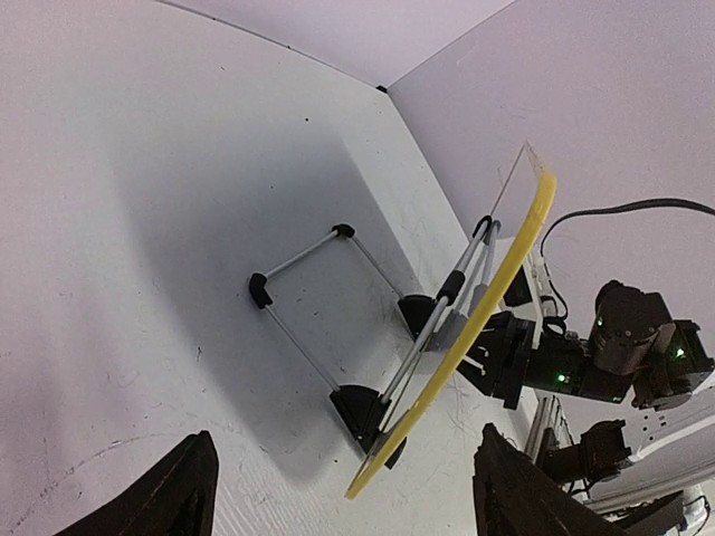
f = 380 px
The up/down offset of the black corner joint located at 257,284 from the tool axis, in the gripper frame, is 0.040 meters down.
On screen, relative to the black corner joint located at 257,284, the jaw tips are lower.
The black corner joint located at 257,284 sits 0.184 meters from the gripper's fingertips.
